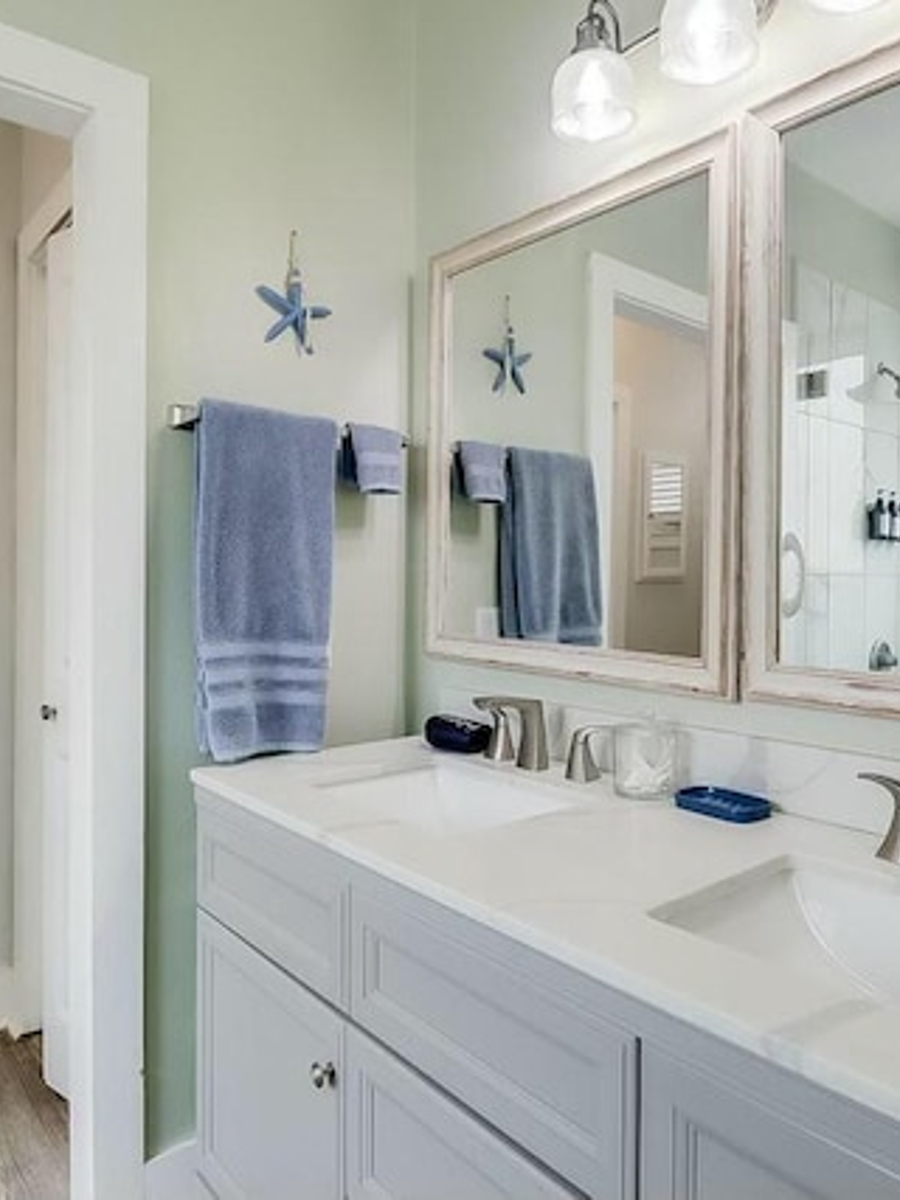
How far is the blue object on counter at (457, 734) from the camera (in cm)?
162.5
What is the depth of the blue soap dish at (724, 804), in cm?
120.1
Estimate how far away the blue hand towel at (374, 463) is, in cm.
174.6
